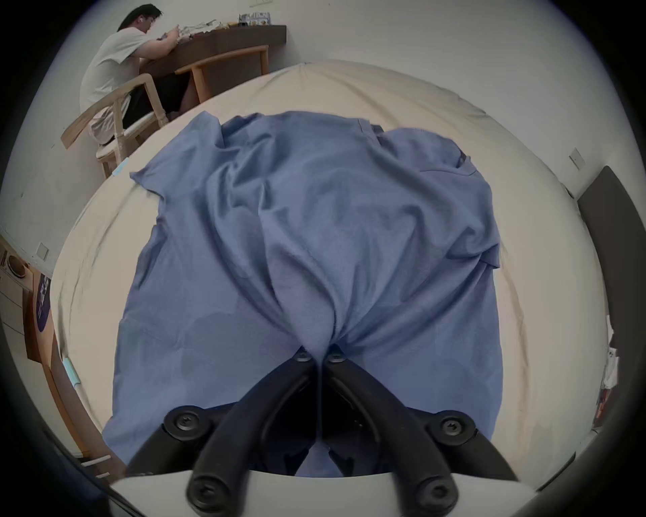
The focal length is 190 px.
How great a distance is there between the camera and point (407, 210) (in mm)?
148

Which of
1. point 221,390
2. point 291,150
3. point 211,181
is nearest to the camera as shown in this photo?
point 221,390

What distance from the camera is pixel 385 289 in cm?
13.4

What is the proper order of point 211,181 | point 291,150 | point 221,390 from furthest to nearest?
point 291,150 → point 211,181 → point 221,390

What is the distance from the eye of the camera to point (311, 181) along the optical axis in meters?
0.154

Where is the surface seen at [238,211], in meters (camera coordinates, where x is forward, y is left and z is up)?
(0.146, 0.070, 0.040)

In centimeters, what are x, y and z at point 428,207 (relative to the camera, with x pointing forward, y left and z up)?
(15.0, -9.3, 4.6)

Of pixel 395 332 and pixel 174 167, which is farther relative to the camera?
pixel 174 167

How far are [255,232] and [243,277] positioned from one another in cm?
3.5

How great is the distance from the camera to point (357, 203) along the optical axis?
15.0 cm

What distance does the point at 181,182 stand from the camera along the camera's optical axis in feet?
0.519

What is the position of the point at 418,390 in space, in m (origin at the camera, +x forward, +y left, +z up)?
(0.117, -0.076, -0.104)

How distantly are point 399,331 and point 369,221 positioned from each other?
87mm

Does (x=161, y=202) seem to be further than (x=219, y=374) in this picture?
Yes

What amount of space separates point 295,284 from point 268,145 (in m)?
0.155

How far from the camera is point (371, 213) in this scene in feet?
0.484

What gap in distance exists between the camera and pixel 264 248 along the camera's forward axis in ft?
0.445

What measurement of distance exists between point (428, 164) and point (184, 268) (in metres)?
0.266

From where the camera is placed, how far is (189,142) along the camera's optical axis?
17.7 cm

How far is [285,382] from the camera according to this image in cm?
6.8

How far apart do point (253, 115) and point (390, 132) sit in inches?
7.35

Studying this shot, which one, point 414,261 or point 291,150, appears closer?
point 414,261

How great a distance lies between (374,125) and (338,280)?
259 millimetres
